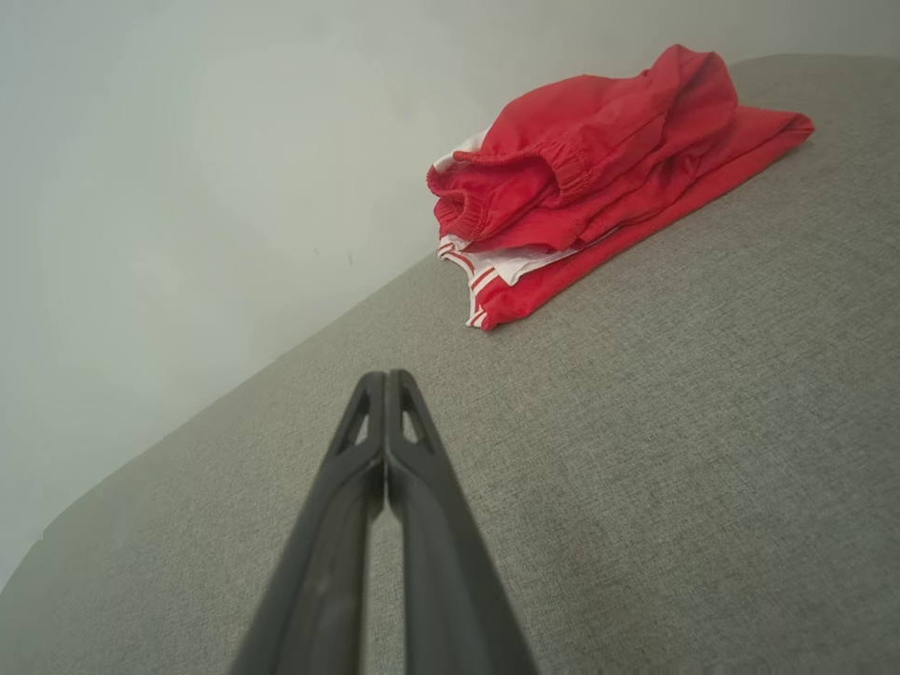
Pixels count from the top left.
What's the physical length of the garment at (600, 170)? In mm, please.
217
